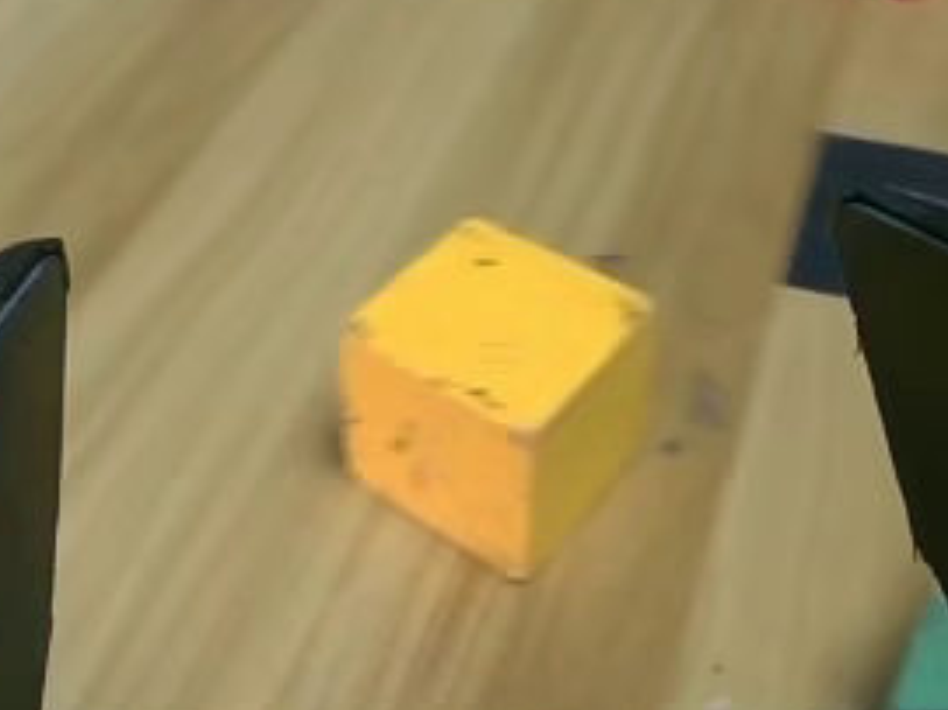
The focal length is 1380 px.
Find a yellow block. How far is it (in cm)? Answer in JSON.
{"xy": [494, 386], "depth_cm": 21.9}
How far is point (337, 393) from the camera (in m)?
0.272
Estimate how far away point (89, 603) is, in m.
0.238
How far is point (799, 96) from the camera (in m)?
0.338
